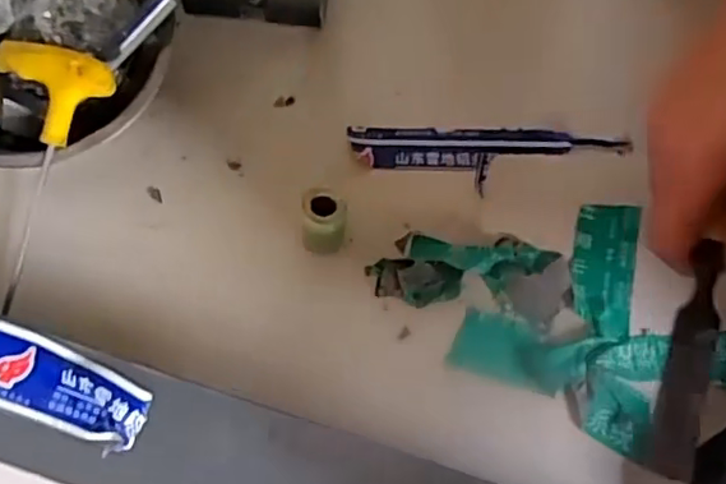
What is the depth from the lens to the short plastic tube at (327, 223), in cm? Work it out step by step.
Edges: (324, 191), (324, 255)
True span across the view ~ 4.0 cm
Span in the image = 255 - 191 = 64 px
Focal length ~ 730 px
Depth = focal length * true span / span in the image = 730 * 4.0 / 64 = 45.6 cm
